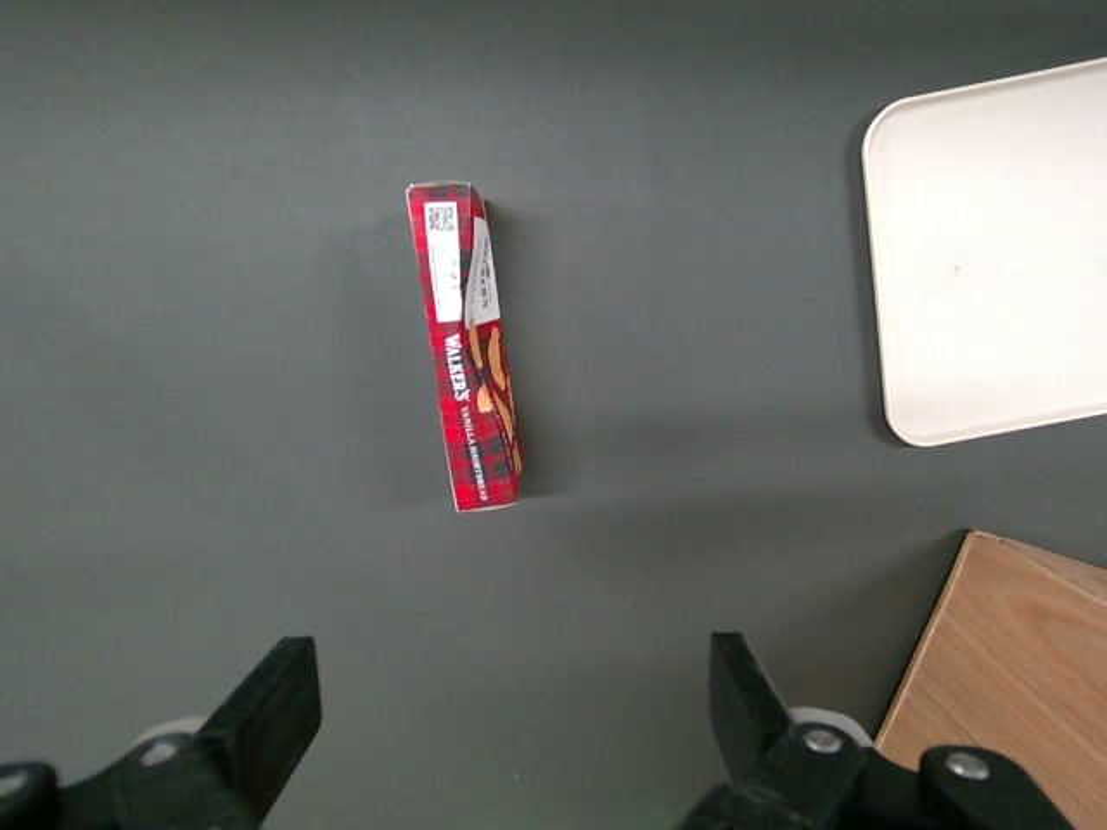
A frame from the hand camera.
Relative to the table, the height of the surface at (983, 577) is 37 millimetres.
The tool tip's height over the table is 379 millimetres.
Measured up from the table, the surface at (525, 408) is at 0 millimetres.
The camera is 529 millimetres above the table.
